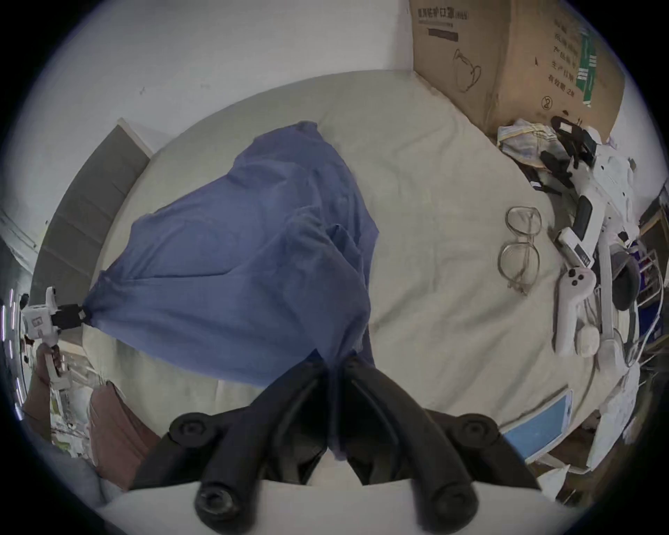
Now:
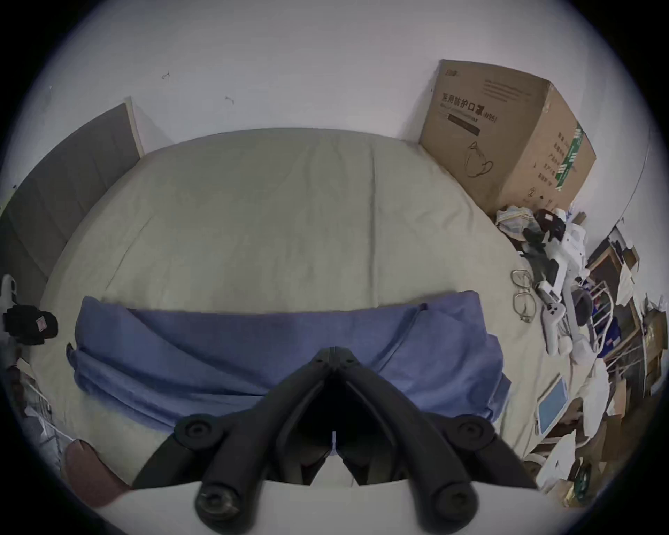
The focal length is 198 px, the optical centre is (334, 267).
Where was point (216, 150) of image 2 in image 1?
[199, 136]
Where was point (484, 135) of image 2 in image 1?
[463, 37]
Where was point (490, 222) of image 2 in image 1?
[488, 143]
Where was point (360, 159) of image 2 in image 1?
[319, 102]
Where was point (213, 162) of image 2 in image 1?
[193, 149]
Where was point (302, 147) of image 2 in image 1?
[266, 109]
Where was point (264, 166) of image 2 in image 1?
[226, 140]
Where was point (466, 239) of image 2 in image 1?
[430, 164]
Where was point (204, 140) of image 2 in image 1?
[195, 128]
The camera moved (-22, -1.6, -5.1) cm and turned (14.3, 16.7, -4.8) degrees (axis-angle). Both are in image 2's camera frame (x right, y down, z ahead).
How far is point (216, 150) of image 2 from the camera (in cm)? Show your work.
In image 1: (199, 136)
Lens distortion: too large to triangulate
Depth ≈ 54.5 cm
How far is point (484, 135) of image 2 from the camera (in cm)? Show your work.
In image 1: (463, 37)
Lens distortion: too large to triangulate
Depth ≈ 42.2 cm
